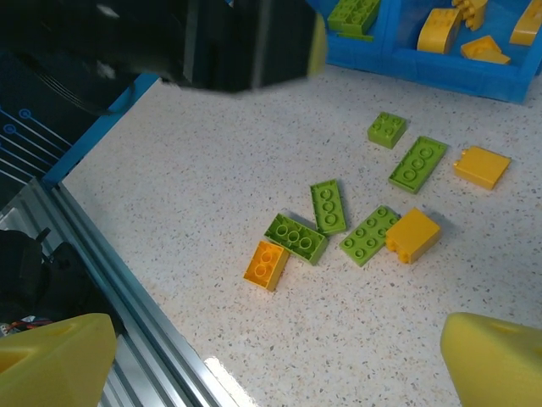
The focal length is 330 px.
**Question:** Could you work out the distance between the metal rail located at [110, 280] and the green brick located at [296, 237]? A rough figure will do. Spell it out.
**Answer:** Twenty-eight centimetres.

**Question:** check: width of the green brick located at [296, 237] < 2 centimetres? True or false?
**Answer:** False.

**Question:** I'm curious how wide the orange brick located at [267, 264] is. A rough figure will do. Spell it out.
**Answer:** Four centimetres.

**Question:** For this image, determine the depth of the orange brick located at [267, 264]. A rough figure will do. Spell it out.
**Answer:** Thirty-six centimetres.

